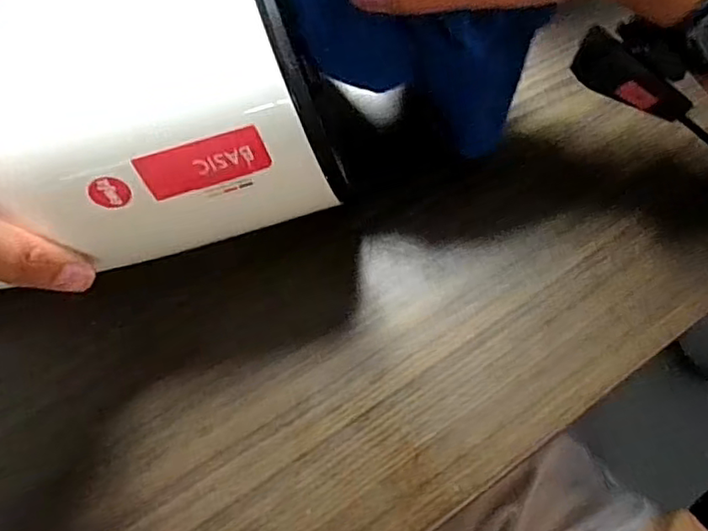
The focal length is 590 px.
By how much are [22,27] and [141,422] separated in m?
0.20

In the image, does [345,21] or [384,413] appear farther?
[384,413]

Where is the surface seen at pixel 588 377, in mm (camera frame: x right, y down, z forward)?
(135, 63, 326)

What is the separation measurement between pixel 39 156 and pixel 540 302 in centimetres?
25.5

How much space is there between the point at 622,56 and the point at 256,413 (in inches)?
10.96

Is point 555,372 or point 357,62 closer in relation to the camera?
point 357,62

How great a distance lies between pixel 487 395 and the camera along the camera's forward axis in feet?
1.08

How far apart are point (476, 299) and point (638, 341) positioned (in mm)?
99

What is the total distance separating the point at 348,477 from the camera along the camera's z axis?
1.066ft

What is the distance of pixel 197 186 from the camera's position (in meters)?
0.26

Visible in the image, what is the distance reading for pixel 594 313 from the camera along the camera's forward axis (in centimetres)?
33.6

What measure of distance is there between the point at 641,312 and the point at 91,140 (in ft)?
0.98

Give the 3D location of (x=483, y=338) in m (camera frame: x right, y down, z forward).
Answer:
(0.077, 0.041, 0.337)

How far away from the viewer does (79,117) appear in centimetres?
26.8

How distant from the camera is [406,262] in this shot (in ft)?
1.18

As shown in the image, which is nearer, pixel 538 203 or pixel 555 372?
pixel 555 372

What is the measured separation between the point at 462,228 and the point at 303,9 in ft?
0.55

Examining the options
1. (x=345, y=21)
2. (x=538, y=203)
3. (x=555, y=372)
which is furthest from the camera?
(x=538, y=203)

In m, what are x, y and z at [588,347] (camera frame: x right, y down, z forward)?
(0.138, 0.048, 0.331)

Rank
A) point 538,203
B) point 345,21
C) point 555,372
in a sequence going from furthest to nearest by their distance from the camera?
1. point 538,203
2. point 555,372
3. point 345,21

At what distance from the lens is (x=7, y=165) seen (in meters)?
0.26

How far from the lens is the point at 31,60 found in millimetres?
255

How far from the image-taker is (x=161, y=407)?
35.2 centimetres
